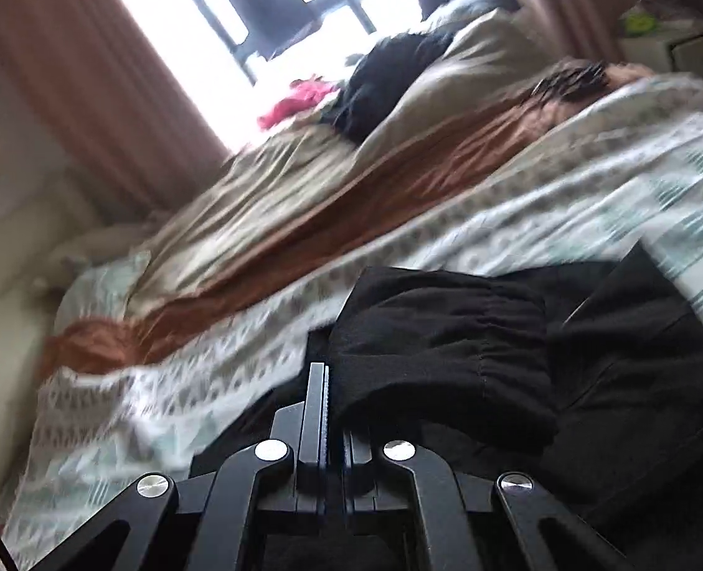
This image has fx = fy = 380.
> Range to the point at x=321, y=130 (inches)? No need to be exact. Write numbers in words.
Forty-eight inches
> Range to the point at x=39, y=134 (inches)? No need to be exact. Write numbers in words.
Fifty-one inches
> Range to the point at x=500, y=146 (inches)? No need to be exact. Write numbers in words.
Twenty-four inches
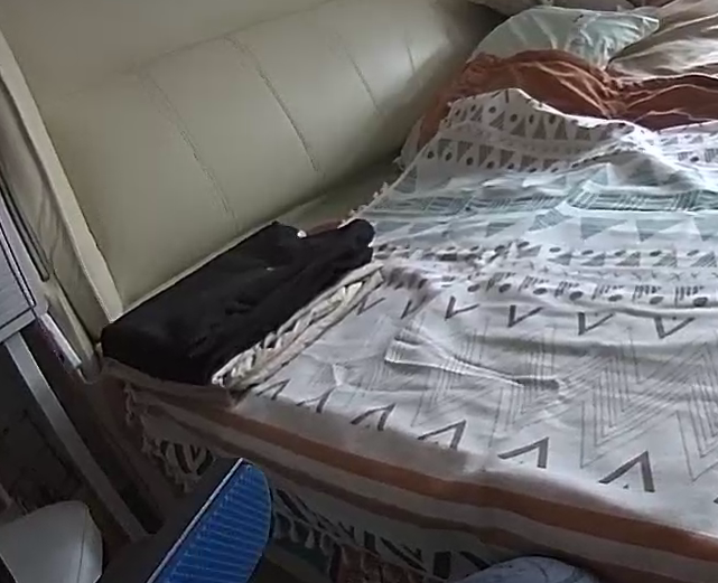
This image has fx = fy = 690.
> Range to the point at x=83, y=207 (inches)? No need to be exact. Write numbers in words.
Forty-one inches
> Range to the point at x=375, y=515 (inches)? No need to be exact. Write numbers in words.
Twenty-one inches
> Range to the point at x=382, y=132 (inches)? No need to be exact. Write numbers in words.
Fifty-six inches
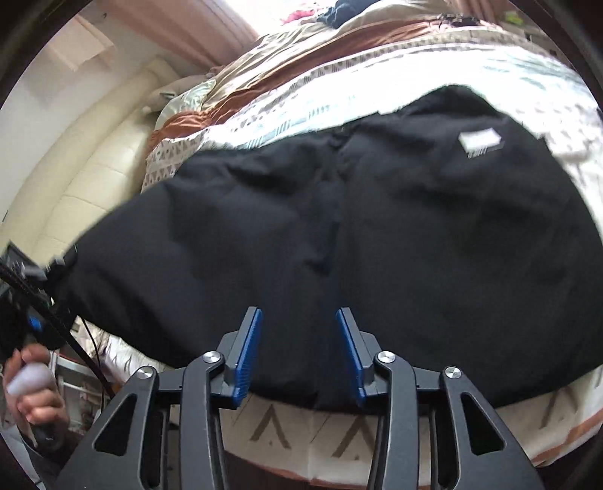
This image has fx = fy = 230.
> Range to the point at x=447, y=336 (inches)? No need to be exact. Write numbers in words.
Six inches
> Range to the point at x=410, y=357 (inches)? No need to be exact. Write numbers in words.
Six inches
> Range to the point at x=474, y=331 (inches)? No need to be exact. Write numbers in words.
Five inches
